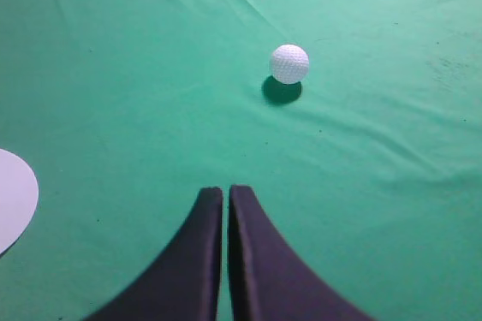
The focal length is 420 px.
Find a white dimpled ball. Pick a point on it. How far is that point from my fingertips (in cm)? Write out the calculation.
Where the fingertips would meet: pixel (228, 219), depth ≈ 12.0 cm
White dimpled ball: pixel (289, 62), depth ≈ 40.9 cm
Ahead = object depth − fingertip depth = 40.9 − 12.0 = 28.9 cm
Right of the fingertips ≈ 6.6 cm
Down from the fingertips ≈ -7.6 cm
Straight-line distance = √(ahead² + right² + down²) = √(28.9² + 6.6² + (-7.6)²) = 30.6 cm
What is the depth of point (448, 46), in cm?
48.3
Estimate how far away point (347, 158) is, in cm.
37.0
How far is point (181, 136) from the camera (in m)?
0.387
